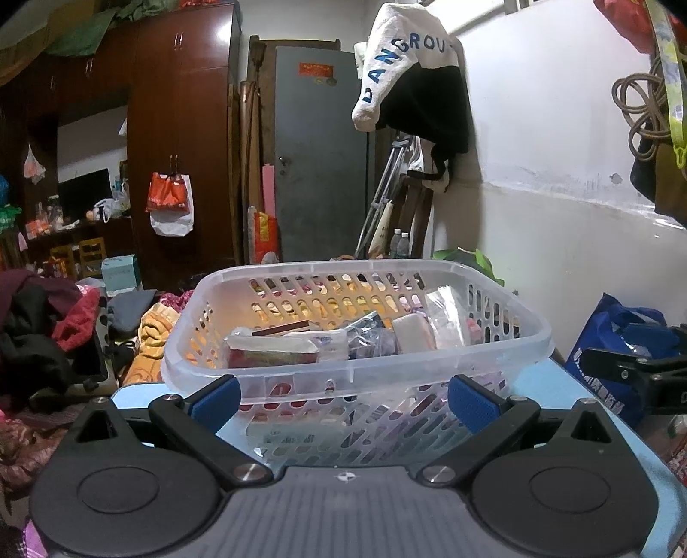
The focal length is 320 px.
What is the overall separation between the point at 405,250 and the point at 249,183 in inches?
56.99

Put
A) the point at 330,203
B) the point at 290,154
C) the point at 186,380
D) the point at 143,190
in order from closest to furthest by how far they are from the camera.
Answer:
the point at 186,380
the point at 143,190
the point at 290,154
the point at 330,203

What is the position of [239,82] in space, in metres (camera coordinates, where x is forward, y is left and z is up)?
(2.055, 0.845, 1.823)

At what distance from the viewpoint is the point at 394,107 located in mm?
976

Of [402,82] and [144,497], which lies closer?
[144,497]

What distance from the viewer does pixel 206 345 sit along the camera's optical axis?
0.781 ft

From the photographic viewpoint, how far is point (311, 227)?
255.8cm

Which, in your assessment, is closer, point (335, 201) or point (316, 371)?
point (316, 371)

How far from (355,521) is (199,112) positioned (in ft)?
7.734

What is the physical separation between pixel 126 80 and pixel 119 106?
1.782ft

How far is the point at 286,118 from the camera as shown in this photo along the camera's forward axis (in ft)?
7.060

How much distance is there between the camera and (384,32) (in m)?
0.825

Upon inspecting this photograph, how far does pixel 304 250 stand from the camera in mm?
2609

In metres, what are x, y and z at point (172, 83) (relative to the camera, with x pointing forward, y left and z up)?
(1.574, 1.176, 1.522)

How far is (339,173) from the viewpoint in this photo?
2447 millimetres

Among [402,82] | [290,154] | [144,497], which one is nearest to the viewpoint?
[144,497]

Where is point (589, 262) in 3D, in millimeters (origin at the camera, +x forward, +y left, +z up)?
(646, -643, 111)

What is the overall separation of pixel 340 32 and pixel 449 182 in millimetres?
2032

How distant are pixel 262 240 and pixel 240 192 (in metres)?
0.424

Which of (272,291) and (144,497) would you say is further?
(272,291)

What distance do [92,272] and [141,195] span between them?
28.98 inches

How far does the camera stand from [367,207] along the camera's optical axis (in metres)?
2.619

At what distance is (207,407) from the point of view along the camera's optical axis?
10.6 cm
